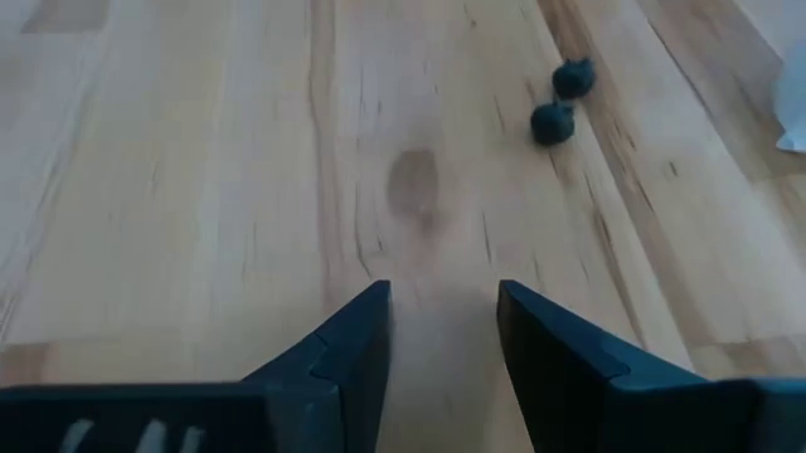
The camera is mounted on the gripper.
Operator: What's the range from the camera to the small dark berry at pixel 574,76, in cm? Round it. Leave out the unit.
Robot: 14
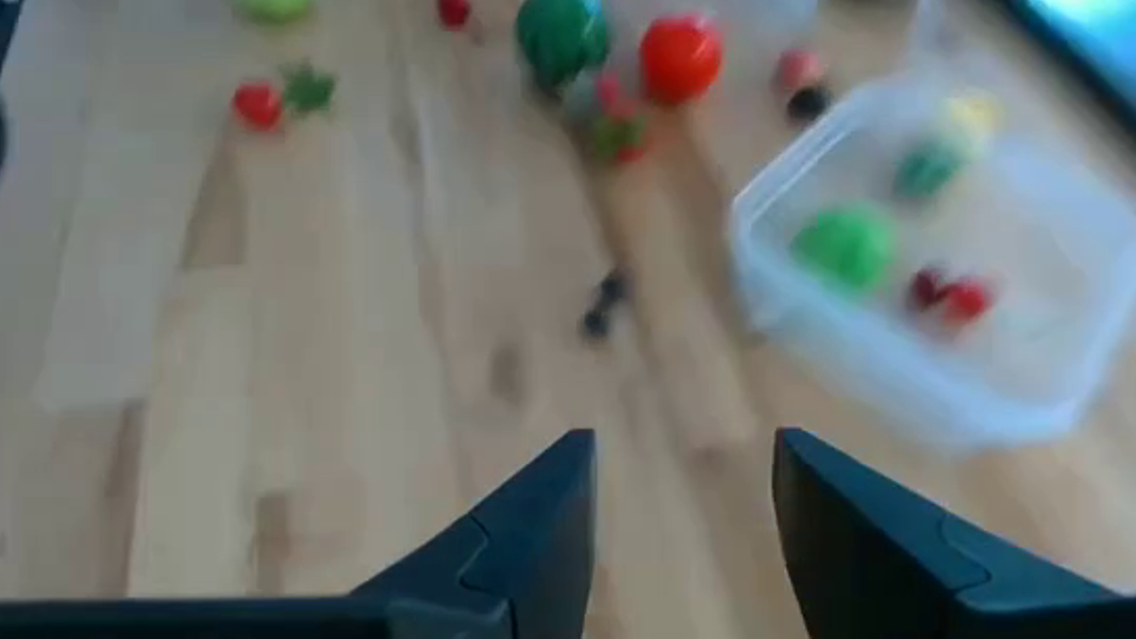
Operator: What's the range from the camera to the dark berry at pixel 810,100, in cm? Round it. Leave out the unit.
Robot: 45
